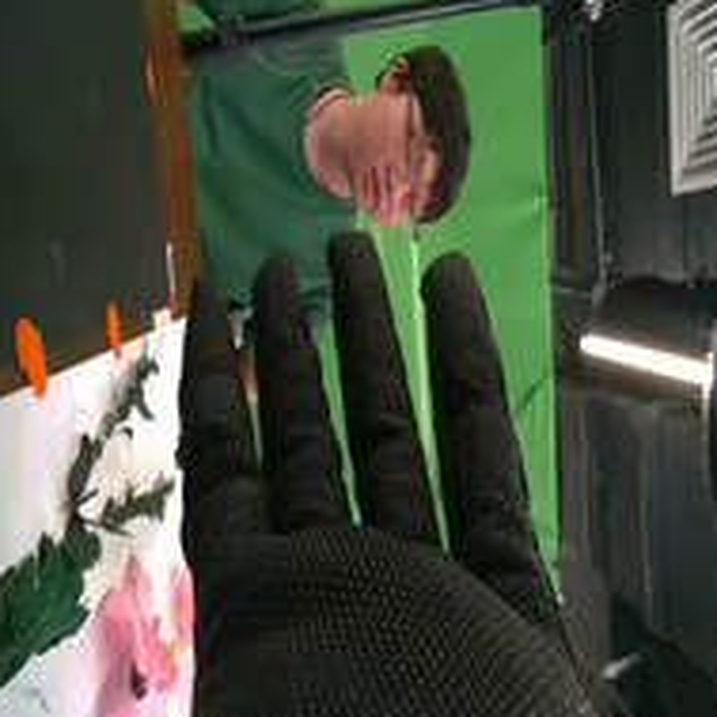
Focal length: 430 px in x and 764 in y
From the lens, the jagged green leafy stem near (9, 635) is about 150 millimeters away.
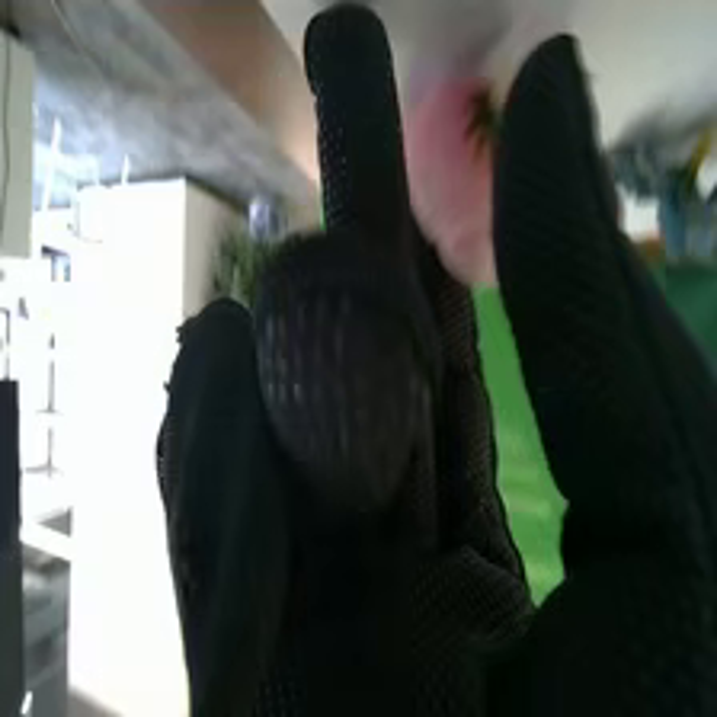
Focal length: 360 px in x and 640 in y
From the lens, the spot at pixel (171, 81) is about 1699 millimeters away.
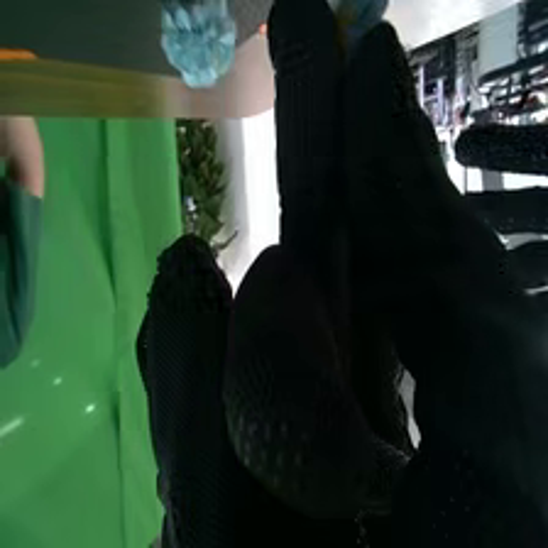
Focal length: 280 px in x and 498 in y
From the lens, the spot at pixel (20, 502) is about 774 millimeters away.
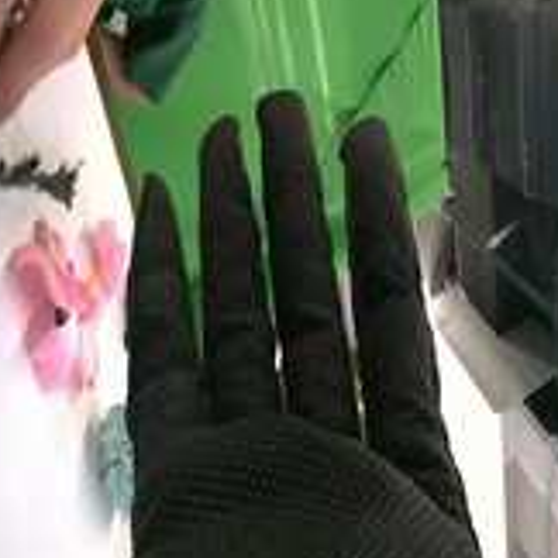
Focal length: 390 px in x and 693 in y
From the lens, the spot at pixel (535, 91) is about 1494 millimeters away.
